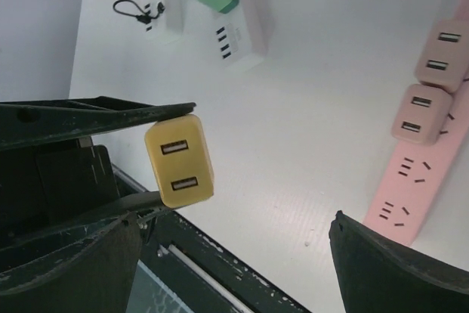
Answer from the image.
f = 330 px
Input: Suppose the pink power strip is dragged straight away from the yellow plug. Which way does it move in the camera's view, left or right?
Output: right
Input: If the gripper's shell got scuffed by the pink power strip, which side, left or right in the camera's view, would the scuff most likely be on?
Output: right
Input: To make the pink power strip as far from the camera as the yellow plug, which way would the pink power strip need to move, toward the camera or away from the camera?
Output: toward the camera
